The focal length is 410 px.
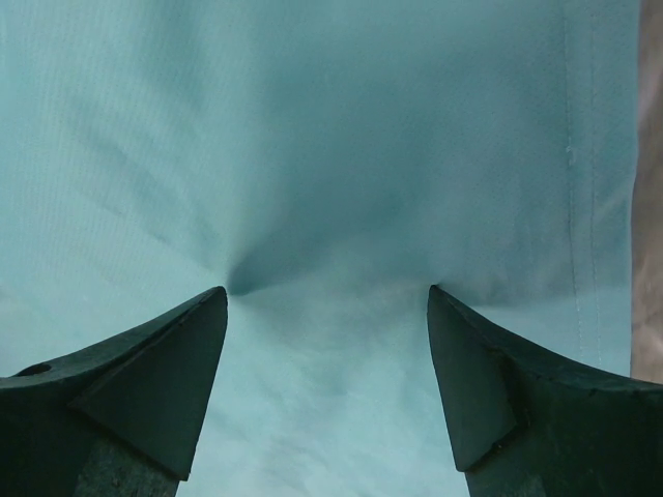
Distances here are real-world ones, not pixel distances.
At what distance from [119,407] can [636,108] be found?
0.479 ft

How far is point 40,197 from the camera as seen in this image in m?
0.146

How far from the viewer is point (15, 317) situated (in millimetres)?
180

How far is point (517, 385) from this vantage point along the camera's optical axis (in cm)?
7.4

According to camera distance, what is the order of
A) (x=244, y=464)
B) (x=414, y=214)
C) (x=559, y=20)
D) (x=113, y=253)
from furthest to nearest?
(x=244, y=464), (x=113, y=253), (x=414, y=214), (x=559, y=20)

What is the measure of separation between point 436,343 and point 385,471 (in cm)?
11.3

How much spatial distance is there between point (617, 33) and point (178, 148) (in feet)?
0.421

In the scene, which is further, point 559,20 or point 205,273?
point 205,273

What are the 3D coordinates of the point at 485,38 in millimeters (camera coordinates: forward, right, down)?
(106, 38, -55)

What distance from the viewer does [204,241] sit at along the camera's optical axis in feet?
0.486

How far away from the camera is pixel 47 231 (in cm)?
15.4

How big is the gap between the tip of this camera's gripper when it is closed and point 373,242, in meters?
0.027

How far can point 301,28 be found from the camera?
110mm

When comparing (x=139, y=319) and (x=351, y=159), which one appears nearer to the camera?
(x=351, y=159)

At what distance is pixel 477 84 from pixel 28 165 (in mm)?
150

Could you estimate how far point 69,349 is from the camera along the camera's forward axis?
0.187m

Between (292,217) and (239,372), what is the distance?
8.4 cm

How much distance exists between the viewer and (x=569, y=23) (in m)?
0.103

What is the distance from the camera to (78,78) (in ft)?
0.402

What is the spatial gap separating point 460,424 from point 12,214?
17.2cm

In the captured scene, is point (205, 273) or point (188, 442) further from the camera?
point (205, 273)

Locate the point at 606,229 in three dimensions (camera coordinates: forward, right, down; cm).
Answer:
(13.0, 8.6, -0.6)

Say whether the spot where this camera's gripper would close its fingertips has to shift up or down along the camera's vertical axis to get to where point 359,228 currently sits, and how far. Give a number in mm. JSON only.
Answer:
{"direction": "up", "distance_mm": 25}

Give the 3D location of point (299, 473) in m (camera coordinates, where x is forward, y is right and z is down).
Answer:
(0.218, -0.022, 0.123)

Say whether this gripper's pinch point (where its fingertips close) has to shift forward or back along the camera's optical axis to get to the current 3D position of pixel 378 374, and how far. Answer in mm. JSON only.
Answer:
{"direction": "forward", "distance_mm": 24}

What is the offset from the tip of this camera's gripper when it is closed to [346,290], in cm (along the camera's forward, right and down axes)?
(0.3, 0.8, -0.2)

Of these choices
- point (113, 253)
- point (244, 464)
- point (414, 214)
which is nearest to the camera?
point (414, 214)
